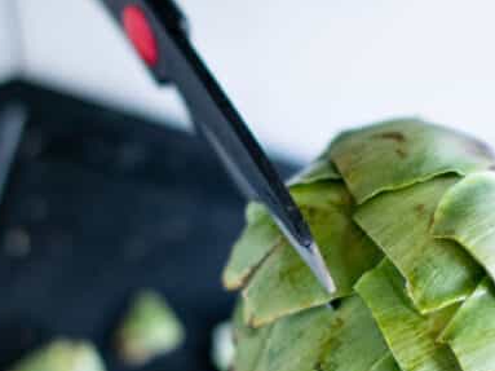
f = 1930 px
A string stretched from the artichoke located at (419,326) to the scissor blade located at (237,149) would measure 6.3 centimeters.
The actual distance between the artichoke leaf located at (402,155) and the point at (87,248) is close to 20.4 centimeters.
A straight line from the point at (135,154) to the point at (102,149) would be 1.2 centimeters long.
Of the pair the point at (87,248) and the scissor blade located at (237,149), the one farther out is the point at (87,248).
